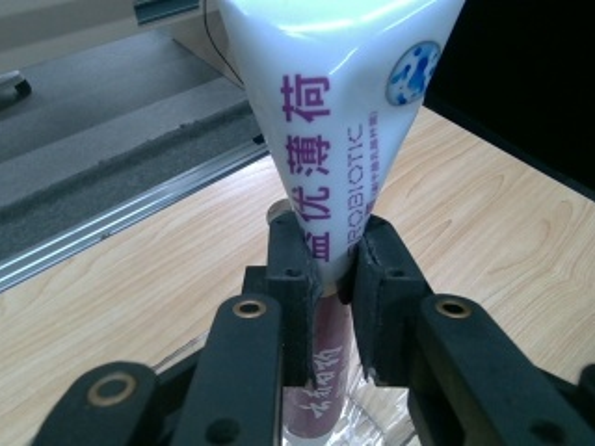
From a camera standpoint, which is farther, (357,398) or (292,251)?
(357,398)

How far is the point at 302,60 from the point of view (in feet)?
0.197

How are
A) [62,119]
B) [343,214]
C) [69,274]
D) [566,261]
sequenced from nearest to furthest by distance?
[343,214], [69,274], [566,261], [62,119]

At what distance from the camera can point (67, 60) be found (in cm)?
173.2

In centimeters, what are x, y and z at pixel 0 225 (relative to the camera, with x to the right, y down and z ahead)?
(-85.4, 0.8, 113.0)

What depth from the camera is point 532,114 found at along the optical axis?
3.815 feet

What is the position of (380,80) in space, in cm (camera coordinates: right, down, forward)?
(1.3, -2.3, 6.4)

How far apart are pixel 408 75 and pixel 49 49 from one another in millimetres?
1326

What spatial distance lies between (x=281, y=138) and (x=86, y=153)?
1.470 m

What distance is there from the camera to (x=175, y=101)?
5.108 feet

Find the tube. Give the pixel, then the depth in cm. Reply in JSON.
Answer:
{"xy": [330, 121], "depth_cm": 6.7}

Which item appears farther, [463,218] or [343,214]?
[463,218]

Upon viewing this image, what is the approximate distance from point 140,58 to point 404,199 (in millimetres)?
1729

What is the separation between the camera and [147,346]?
0.293 meters

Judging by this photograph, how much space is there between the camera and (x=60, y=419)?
0.051 m

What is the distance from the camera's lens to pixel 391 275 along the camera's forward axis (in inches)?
3.12

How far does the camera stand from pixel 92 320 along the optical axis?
0.996ft

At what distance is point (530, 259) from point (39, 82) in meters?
1.875
